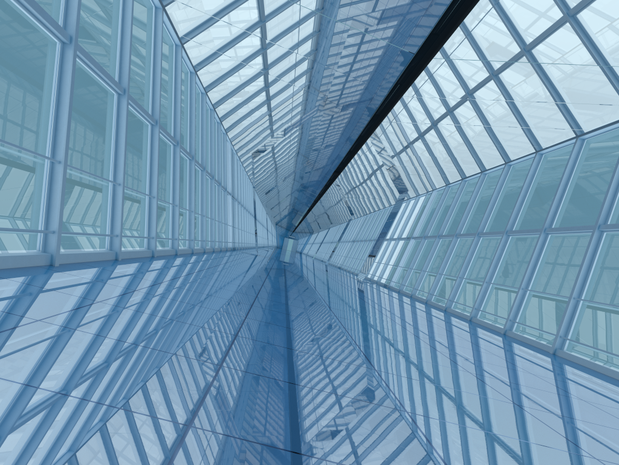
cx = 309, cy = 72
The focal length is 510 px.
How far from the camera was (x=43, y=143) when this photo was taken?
30364mm

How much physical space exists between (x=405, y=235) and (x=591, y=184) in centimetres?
1959

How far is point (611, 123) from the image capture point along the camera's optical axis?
1054 cm

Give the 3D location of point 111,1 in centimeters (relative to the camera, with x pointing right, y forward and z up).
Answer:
(-1438, 3717, 517)

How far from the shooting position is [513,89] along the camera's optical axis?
8.49 meters

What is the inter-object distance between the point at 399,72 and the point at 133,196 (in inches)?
711

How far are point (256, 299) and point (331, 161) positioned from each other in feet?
36.5

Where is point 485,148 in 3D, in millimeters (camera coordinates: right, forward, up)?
(4600, 13361, -1962)

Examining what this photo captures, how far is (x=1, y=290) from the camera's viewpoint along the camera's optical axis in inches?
129

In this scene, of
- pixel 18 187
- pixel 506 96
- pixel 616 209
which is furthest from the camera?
pixel 616 209

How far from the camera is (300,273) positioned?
15494 millimetres

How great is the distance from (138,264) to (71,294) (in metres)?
3.30

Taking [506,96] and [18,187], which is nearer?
[506,96]

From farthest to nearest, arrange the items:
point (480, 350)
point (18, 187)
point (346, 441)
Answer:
point (18, 187) → point (480, 350) → point (346, 441)

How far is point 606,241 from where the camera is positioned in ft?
110

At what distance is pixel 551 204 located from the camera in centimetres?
1127

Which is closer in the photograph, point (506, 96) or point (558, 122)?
point (506, 96)

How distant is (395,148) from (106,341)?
11.6m

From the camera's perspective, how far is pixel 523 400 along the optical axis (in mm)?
3791

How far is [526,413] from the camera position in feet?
11.0

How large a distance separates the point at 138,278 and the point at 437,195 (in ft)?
118

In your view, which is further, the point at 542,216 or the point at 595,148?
the point at 595,148

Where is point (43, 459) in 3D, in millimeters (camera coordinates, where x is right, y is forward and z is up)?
(-705, 1355, -1022)
